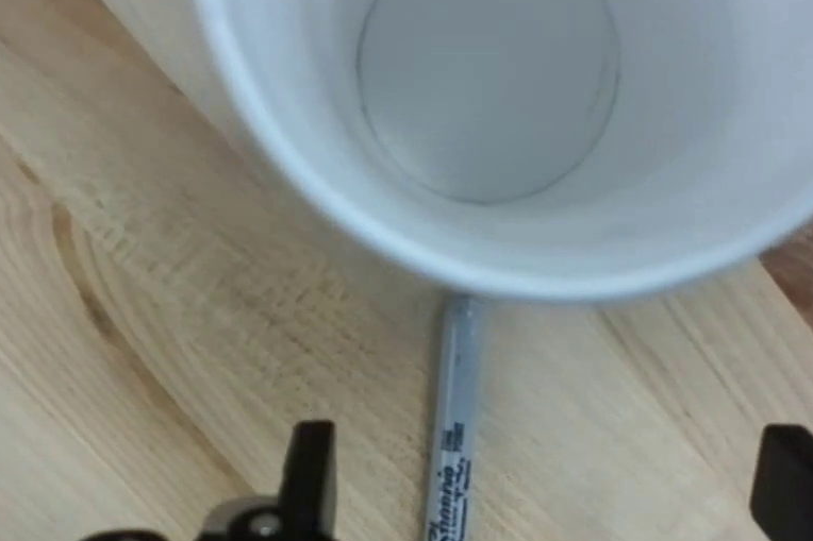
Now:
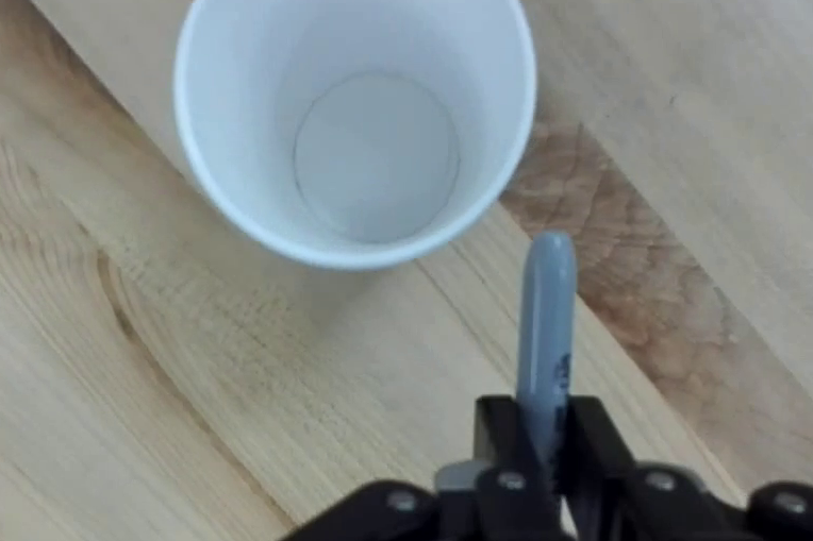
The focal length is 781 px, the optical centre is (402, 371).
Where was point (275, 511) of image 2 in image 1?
out of view
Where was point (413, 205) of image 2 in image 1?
[544, 144]
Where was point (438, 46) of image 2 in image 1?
out of view
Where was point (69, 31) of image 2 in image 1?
out of view
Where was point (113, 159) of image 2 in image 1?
[71, 62]
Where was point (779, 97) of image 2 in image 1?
out of view
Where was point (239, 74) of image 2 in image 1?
out of view
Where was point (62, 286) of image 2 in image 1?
[1, 259]
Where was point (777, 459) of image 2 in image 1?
out of view
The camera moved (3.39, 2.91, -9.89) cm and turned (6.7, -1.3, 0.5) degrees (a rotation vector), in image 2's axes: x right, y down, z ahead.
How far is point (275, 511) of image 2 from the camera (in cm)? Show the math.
Same point in image 1: out of view, so can't triangulate
Depth ≈ 31.1 cm
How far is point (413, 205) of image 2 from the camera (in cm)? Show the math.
Same point in image 1: (544, 144)
Lens distortion: small
Without the rotation = (544, 144) rotated by (-6.7, 1.3, -0.5) degrees = (557, 238)
Disparity in x = 557 − 413 = 144 px
Pixels from centre = 557 − 402 = 155 px
Depth = (focal length × move right − pixels from centre × move ahead) ÷ disparity = (781 × 3.39 − 155 × (-9.89)) ÷ 144 = (2647.59 − (-1532.95)) ÷ 144 = 4180.54 ÷ 144 = 29.0 cm
